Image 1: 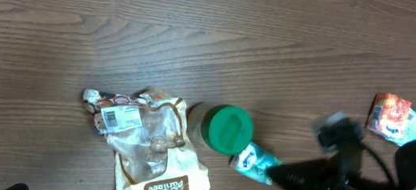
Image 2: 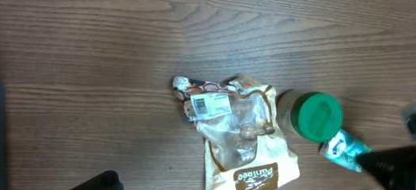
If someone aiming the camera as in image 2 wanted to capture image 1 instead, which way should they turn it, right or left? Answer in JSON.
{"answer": "right"}
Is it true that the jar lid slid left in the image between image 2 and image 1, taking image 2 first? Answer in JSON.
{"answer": "yes"}
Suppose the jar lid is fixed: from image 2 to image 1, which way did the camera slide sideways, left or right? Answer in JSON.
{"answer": "right"}
